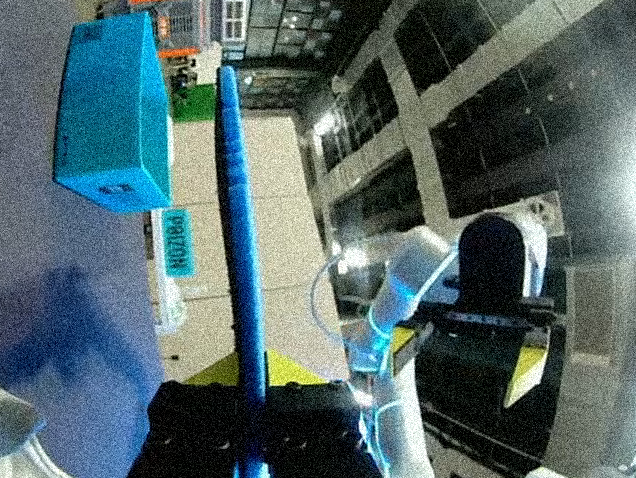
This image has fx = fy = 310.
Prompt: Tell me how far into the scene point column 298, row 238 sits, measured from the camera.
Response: roughly 2.57 meters

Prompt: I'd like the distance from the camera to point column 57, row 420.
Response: roughly 0.23 meters

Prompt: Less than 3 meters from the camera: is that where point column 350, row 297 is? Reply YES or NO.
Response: NO

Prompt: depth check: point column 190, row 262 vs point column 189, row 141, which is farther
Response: point column 189, row 141

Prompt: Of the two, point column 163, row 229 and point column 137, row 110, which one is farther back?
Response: point column 163, row 229

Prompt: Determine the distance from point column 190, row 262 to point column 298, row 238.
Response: roughly 1.03 meters

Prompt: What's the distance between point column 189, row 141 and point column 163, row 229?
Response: roughly 1.20 meters

